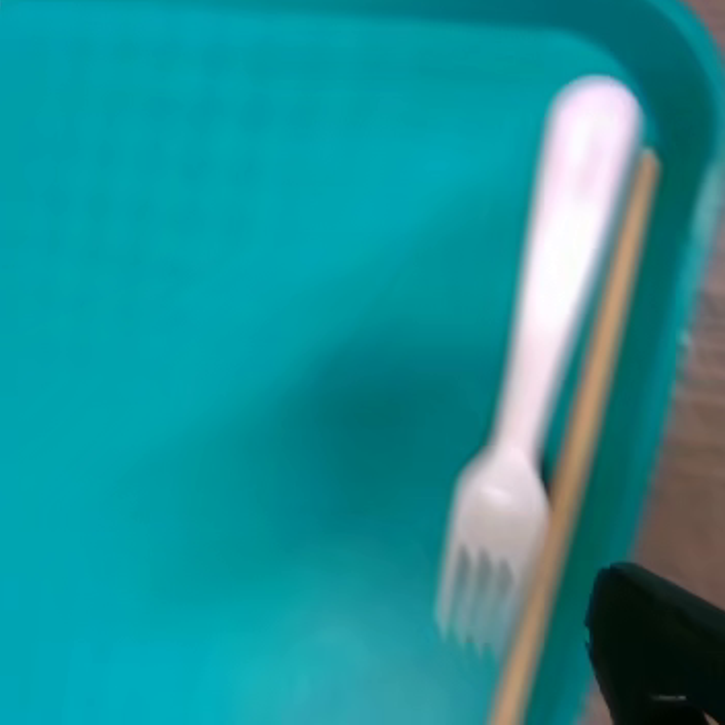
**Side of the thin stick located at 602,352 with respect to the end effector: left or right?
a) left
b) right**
b) right

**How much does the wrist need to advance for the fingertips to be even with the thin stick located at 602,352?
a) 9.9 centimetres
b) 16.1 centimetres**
a) 9.9 centimetres

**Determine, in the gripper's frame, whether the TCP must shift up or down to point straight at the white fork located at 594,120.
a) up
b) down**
a) up

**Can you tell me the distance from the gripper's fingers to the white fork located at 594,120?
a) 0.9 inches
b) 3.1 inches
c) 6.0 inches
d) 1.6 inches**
c) 6.0 inches

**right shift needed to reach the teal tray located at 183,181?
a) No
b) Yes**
a) No

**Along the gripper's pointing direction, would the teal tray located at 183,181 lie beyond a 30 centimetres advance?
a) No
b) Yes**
a) No

